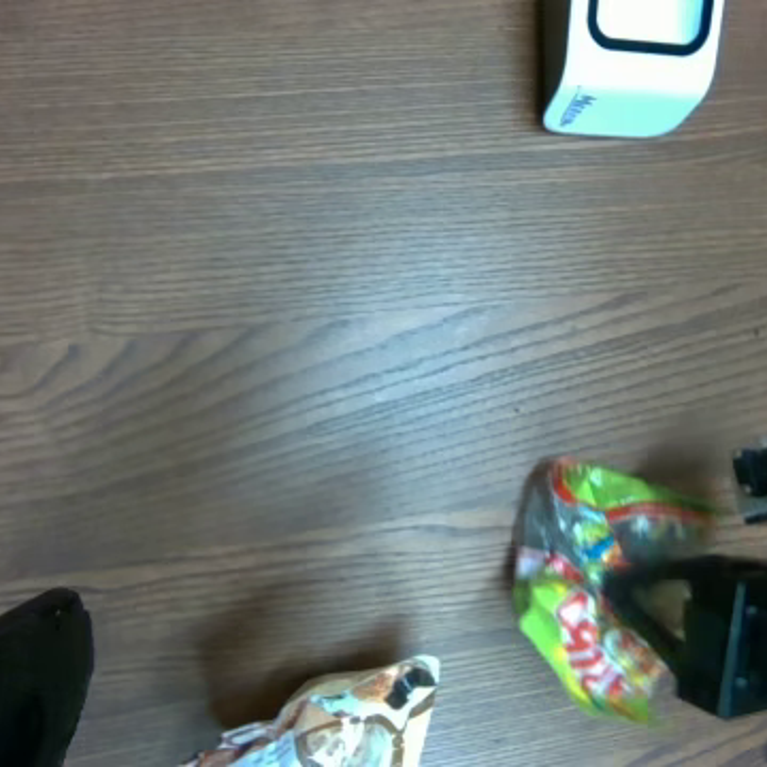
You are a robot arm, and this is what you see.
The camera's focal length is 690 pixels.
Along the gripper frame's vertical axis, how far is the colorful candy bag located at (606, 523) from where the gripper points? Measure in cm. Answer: down by 18.0 centimeters
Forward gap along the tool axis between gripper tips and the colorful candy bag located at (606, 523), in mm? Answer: roughly 260 millimeters
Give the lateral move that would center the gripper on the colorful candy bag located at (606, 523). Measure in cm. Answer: right by 9.4 centimeters
